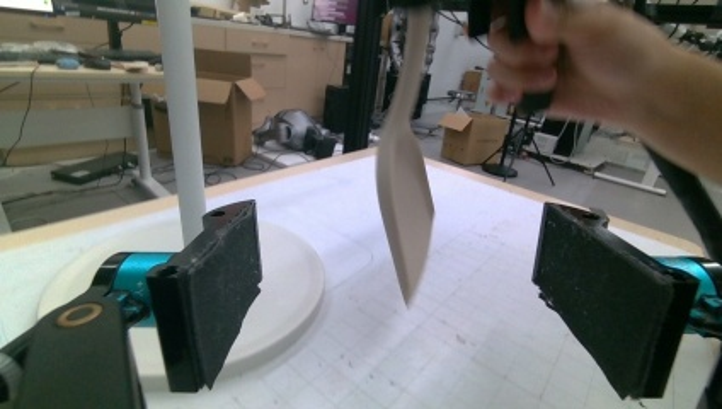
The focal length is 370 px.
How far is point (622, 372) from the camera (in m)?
0.067
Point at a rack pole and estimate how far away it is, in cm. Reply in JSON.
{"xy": [183, 109], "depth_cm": 24.1}
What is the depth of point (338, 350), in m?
0.261
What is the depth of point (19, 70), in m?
1.063
